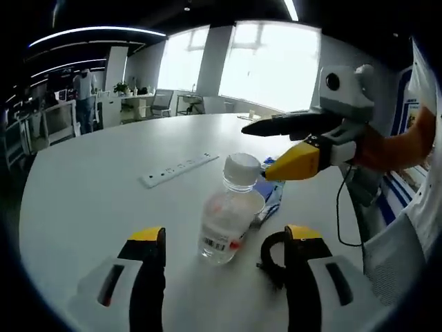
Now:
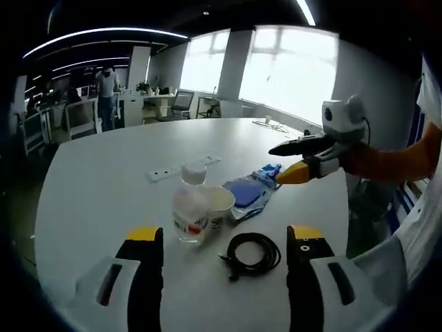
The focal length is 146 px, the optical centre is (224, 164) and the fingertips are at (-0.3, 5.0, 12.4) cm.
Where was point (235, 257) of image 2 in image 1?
[271, 261]
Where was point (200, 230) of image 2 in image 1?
[239, 243]
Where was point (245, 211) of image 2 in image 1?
[266, 210]
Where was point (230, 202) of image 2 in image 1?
[262, 202]
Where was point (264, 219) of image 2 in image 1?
[284, 215]
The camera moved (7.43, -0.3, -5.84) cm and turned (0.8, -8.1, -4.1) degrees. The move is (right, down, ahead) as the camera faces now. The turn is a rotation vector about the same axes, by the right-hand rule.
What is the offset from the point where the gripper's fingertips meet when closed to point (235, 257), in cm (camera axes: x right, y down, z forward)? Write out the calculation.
Same point in image 1: (271, 261)
Lens distortion: too large to triangulate
Depth ~ 23.1 cm
Right of the camera ~ 2.0 cm
Down from the camera ~ 17.3 cm
From the fingertips = (right, down, depth) - fingertips = (2.0, 17.3, 23.1) - (-0.3, 5.0, 12.4) = (2.3, 12.3, 10.7) cm
If I closed now, would that point be between the fingertips? no
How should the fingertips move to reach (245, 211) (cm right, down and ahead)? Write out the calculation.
Same point in image 1: (266, 210)
Lens distortion: small
Corrected for the turn = (266, 210) rotated by (-0.8, 8.1, 4.1) degrees = (286, 219)
Disparity in x = 286 - 245 = 41 px
Pixels from centre = 286 - 224 = 62 px
Depth = (focal length * move right - pixels from centre * move ahead) / disparity = (146 * 7.43 - 62 * (-5.84)) / 41 = (1084.78 - (-362.08)) / 41 = 1446.86 / 41 = 35.3 cm
Right of the camera ~ 5.2 cm
Down from the camera ~ 12.0 cm
From the fingertips = (right, down, depth) - fingertips = (5.2, 12.0, 35.3) - (-0.3, 5.0, 12.4) = (5.5, 7.0, 22.9) cm
If I closed now, would that point be between the fingertips? no
